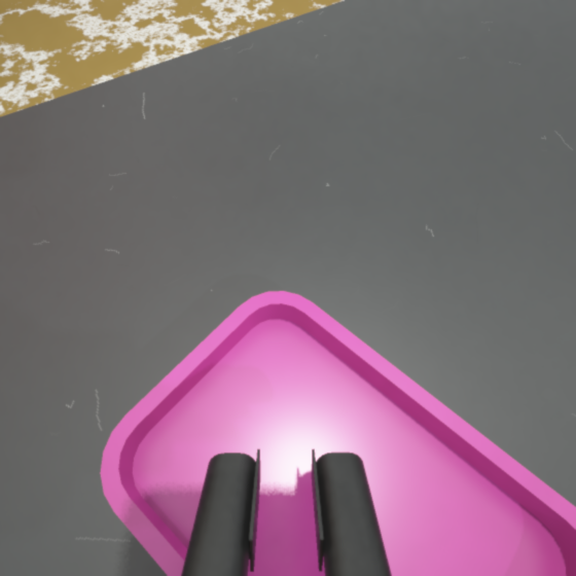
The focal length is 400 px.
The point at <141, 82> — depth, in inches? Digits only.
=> 9.5
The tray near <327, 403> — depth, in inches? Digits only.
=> 6.0
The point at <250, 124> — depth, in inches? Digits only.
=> 9.0
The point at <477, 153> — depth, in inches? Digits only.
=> 8.8
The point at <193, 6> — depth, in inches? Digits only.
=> 61.4
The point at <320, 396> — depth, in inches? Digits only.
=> 6.1
